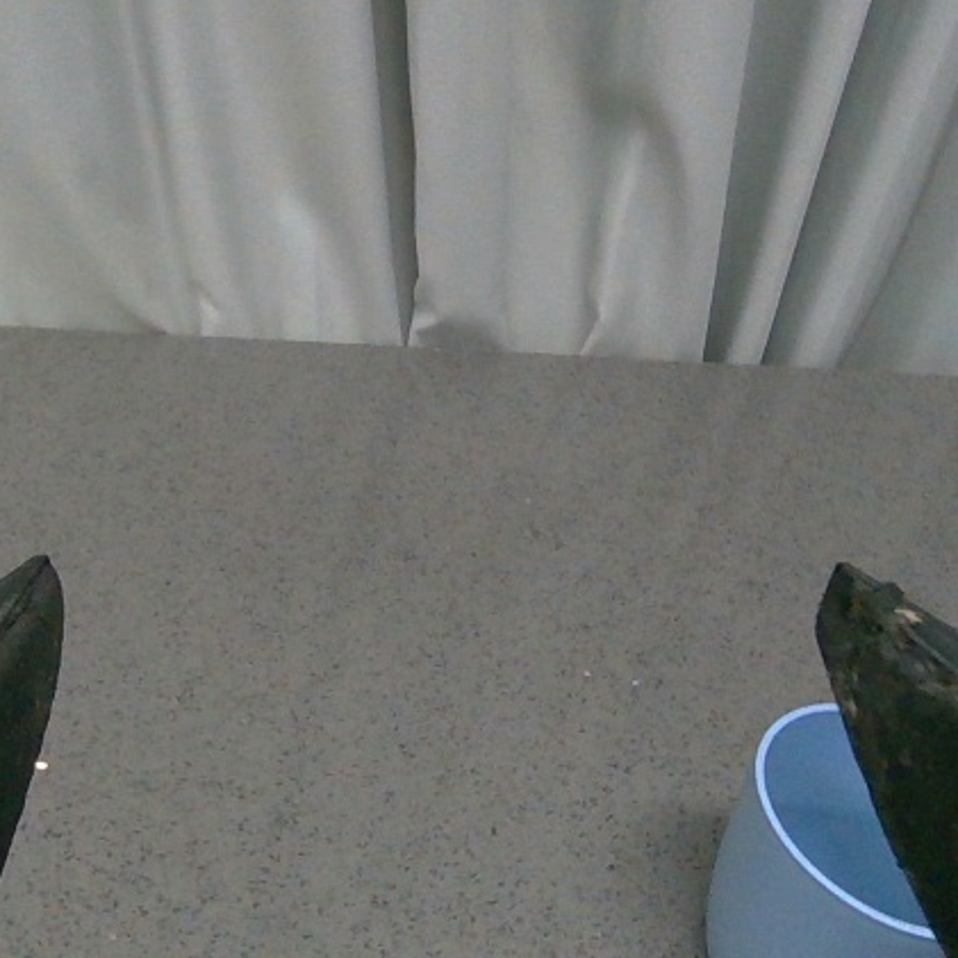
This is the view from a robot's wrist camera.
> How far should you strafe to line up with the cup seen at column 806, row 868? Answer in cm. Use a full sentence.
Measured sideways from the fingers, the position of the cup seen at column 806, row 868 is 11.8 centimetres right.
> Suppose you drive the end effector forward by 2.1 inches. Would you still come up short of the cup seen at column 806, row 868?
Yes
